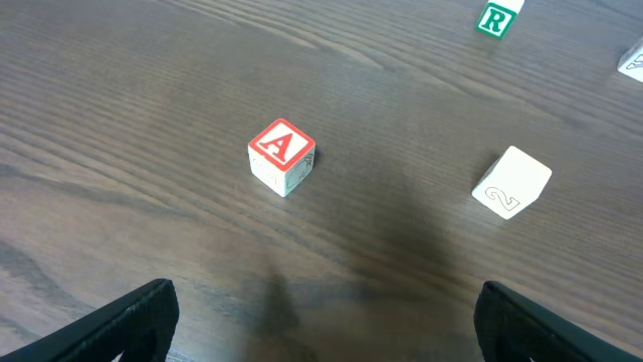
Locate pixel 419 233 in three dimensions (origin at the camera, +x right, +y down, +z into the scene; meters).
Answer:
(0.061, 0.033, 0.209)

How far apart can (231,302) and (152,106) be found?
156mm

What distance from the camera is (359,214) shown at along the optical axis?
21.1cm

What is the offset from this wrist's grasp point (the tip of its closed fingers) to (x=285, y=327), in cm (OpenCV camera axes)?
(-1.9, 4.4, 7.8)

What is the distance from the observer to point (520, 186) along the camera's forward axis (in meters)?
0.199

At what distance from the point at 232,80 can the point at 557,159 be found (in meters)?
0.263

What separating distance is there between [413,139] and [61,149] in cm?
24.4

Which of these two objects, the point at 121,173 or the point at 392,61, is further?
the point at 392,61

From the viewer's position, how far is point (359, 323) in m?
0.178

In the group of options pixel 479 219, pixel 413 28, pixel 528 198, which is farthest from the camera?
pixel 413 28

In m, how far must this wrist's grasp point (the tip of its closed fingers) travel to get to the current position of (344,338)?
0.093

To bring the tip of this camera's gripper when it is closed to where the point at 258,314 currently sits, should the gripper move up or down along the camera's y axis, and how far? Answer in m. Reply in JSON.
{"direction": "down", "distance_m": 0.037}

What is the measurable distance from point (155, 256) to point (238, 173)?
7.0cm

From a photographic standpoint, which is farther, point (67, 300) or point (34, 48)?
point (34, 48)

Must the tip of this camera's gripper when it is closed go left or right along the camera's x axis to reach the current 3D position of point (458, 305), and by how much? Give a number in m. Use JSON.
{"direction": "right", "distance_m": 0.079}

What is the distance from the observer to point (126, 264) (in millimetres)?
180

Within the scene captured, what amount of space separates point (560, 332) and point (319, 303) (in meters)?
0.132

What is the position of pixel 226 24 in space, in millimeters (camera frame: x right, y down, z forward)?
(-89, -143, 295)

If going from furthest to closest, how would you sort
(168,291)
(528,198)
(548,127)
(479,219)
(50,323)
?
(548,127) → (479,219) → (528,198) → (50,323) → (168,291)

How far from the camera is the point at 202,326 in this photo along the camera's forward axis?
0.169 meters

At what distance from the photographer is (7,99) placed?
0.750 feet

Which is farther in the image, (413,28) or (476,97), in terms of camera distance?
(413,28)

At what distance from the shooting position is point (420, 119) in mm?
259

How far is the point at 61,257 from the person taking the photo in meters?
0.178

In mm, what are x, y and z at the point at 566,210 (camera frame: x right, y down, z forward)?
(172, 21, 229)

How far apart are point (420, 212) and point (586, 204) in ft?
0.418

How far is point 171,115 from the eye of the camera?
236 millimetres
